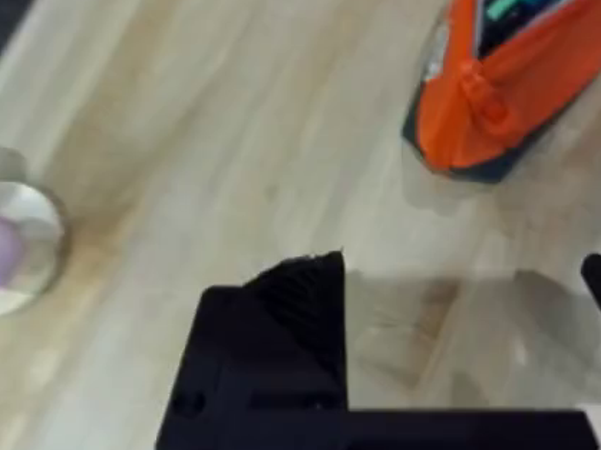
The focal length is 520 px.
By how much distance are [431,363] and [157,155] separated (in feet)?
0.805

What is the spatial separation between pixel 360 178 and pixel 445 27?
12.5 cm

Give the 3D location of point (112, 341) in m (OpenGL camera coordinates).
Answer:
(-0.129, -0.081, -0.374)

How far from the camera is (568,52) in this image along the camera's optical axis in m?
0.283

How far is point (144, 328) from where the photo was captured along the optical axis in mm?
371

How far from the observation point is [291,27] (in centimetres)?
39.7

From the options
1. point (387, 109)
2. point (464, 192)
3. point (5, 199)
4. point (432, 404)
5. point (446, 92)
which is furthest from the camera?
point (5, 199)

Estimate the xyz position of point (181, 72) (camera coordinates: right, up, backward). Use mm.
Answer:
(-90, 117, -410)

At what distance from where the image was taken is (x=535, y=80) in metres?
0.282

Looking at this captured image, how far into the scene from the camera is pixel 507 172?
1.095 ft

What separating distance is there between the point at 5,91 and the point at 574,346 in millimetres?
462

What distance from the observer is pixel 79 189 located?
406 mm

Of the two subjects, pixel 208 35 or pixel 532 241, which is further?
pixel 208 35

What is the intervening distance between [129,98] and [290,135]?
132mm

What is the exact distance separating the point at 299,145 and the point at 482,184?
5.16 inches

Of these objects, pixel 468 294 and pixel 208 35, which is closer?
pixel 468 294

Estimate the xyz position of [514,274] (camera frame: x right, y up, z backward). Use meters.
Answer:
(0.137, -0.032, -0.325)

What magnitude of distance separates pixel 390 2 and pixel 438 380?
27.2 cm

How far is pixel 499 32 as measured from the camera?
1.046 ft

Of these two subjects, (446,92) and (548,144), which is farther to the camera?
(548,144)

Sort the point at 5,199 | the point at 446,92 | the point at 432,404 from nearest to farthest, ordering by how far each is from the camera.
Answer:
1. the point at 446,92
2. the point at 432,404
3. the point at 5,199

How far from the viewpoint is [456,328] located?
32.5cm

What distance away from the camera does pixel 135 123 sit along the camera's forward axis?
408 millimetres
